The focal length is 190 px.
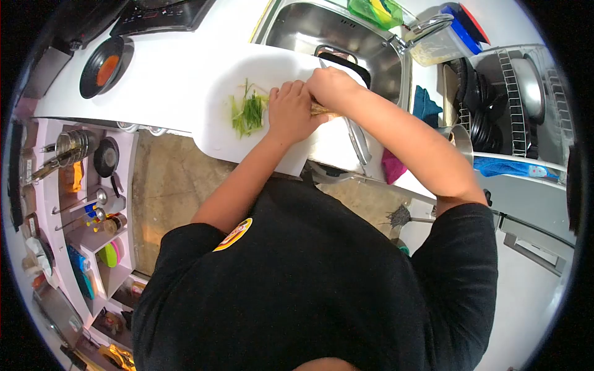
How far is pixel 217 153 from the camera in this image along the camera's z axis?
0.342 meters

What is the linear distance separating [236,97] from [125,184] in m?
1.226

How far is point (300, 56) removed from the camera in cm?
35.5

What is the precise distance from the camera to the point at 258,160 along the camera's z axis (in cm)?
28.7

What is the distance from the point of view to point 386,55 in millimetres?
492

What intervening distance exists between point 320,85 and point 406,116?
136 millimetres

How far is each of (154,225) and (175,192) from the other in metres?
0.405

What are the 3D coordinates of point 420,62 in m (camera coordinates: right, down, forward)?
(0.421, -0.414, 0.419)

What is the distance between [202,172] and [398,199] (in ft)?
5.371

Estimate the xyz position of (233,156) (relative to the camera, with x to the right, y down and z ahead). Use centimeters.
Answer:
(-11.6, -5.9, 35.1)

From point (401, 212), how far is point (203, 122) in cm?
170.1

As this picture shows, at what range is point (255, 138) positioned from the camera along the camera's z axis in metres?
0.363

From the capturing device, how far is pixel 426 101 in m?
0.438

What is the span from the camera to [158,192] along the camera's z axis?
101.5 centimetres

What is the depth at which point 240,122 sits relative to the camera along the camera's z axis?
348 mm

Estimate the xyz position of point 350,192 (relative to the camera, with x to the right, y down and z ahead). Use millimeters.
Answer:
(421, 38, 1374)

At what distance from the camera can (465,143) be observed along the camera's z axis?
391mm

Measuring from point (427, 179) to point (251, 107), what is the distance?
0.333 metres
